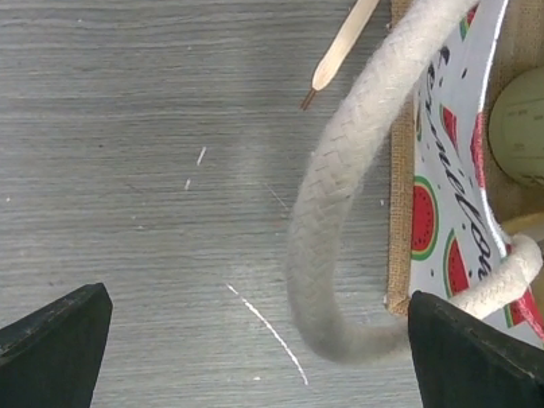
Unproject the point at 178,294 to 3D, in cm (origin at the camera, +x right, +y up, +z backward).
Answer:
(-5.4, -5.2, -29.9)

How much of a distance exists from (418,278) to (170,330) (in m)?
0.144

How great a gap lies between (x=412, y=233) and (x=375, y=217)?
0.077 feet

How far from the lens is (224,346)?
1.000ft

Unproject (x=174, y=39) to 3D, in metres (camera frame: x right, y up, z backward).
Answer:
(-0.052, 0.088, -0.288)

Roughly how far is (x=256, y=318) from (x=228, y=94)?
128 mm

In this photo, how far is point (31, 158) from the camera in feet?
0.931

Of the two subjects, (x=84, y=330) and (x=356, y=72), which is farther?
(x=356, y=72)

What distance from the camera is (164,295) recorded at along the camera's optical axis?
29.8cm

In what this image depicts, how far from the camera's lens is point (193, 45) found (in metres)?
0.289

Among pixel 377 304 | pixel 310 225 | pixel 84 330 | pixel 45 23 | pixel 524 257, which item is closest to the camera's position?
pixel 310 225

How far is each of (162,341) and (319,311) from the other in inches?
8.45

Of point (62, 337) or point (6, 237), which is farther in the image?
point (6, 237)

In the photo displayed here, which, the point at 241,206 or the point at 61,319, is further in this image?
the point at 241,206

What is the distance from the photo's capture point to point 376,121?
3.71 inches

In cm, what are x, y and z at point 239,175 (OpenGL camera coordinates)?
(-1.9, 1.5, -29.8)

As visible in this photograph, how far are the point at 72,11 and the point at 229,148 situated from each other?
0.108 metres

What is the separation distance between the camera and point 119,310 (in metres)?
0.296

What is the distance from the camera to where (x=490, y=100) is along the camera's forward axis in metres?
0.312

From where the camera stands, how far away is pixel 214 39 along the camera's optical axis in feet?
0.953

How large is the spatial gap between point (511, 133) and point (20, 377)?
27.3 cm

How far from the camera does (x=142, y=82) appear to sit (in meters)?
0.288

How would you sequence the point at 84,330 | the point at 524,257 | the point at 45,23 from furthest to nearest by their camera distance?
1. the point at 45,23
2. the point at 524,257
3. the point at 84,330
